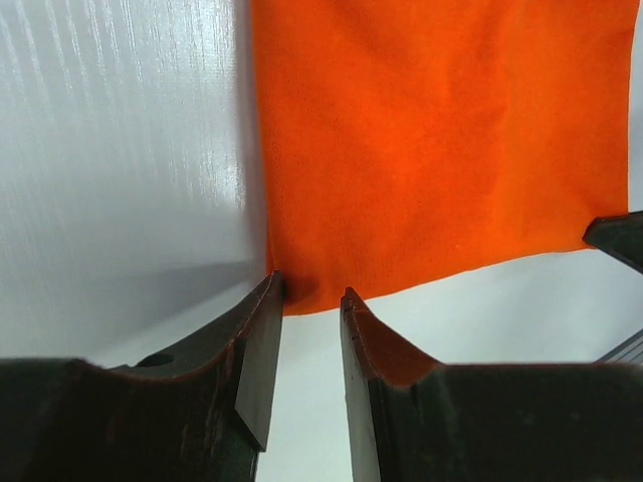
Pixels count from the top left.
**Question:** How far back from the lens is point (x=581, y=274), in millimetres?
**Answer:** The scene depth at point (x=581, y=274) is 353 mm.

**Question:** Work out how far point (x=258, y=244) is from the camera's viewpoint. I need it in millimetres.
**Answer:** The camera sees point (x=258, y=244) at a depth of 153 mm.

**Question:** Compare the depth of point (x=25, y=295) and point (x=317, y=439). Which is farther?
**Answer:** For point (x=25, y=295) versus point (x=317, y=439), the deeper object is point (x=317, y=439).

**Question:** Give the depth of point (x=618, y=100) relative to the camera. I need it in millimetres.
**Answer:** The camera sees point (x=618, y=100) at a depth of 211 mm.

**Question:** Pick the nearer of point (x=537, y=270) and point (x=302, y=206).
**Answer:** For point (x=537, y=270) versus point (x=302, y=206), closer to the camera is point (x=302, y=206).

